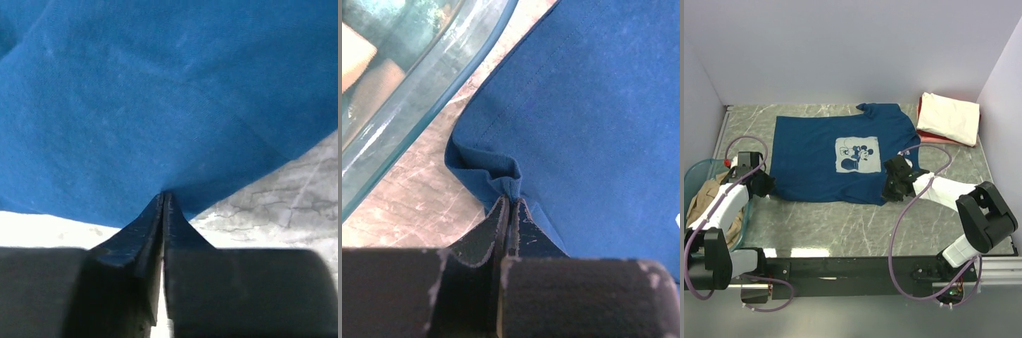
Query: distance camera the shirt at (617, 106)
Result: 21.4 cm or so.
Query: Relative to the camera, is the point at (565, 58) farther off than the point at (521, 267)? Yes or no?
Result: Yes.
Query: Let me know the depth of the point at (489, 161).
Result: Looks like 17.8 cm.
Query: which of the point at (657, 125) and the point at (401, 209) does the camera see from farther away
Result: The point at (657, 125) is the more distant one.
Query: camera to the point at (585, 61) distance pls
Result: About 19.0 cm.
